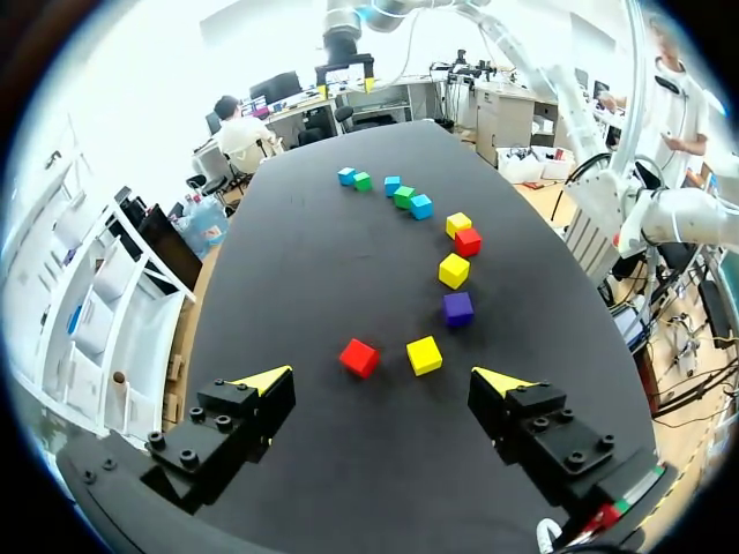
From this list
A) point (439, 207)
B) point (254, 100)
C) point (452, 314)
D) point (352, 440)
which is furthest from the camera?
point (254, 100)

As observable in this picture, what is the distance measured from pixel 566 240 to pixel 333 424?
81.2 centimetres

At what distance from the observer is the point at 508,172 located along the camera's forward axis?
5.500 ft

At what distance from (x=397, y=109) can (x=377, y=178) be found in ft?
9.095

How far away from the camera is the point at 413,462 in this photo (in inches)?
7.87

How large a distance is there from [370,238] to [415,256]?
0.293 feet

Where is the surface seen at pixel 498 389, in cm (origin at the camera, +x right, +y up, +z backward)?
(4.5, -4.1, -8.0)

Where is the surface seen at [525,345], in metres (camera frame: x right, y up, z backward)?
(0.180, -0.078, -0.256)

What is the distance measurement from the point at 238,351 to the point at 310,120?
256.6cm

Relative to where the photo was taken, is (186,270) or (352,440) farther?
(186,270)

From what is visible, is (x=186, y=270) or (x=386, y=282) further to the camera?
(x=186, y=270)

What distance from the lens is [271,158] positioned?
0.799 metres

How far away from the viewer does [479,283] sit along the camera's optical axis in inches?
12.72

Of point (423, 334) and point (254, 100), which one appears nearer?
point (423, 334)

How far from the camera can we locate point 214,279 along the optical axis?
0.418 metres

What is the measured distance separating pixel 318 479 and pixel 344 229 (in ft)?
1.298

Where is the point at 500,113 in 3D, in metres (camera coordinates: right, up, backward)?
(0.980, 1.383, -1.456)

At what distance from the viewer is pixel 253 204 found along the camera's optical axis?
1.887ft

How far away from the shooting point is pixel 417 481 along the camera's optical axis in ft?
0.607

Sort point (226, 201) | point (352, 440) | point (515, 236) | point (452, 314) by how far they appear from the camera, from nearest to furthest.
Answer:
1. point (352, 440)
2. point (452, 314)
3. point (515, 236)
4. point (226, 201)

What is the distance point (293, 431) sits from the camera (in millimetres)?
234

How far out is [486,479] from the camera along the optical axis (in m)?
0.172

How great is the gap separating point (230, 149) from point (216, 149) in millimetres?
1029
